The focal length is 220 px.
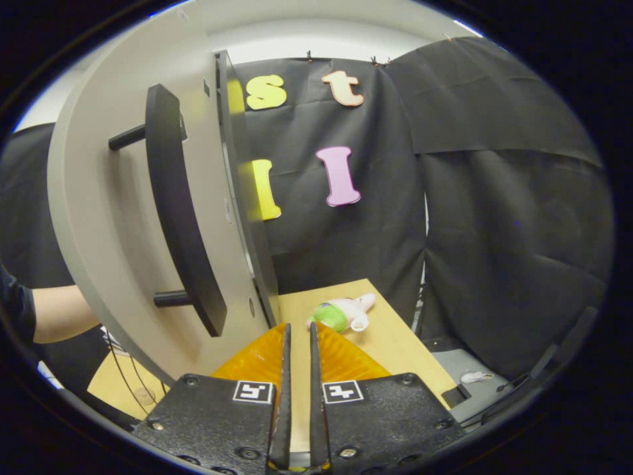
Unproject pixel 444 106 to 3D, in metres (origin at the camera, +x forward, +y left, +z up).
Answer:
(0.708, -0.649, 0.727)

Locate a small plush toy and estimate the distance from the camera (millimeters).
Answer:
(340, 312), 614 millimeters

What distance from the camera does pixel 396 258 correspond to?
1132mm

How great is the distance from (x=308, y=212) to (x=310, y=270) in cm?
31.9

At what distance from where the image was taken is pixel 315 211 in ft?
3.156

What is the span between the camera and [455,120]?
70.3 cm

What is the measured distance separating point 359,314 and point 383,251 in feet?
1.861

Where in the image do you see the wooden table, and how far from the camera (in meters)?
(390, 349), 0.536 meters

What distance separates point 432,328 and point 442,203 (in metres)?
0.989

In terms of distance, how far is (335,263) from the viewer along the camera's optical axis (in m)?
1.049

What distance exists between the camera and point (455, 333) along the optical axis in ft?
3.506

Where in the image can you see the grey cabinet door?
(106,218)

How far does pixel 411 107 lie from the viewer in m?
0.873

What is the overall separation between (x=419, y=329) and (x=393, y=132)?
1.483 metres

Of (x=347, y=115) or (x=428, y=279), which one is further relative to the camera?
(x=428, y=279)

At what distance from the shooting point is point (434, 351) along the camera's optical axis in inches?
45.02

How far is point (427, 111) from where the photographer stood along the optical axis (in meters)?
0.810

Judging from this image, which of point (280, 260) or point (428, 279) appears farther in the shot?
point (428, 279)

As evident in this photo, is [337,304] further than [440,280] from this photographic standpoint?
No

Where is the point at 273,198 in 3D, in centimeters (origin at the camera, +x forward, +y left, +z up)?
(91.8, 18.5, 19.7)
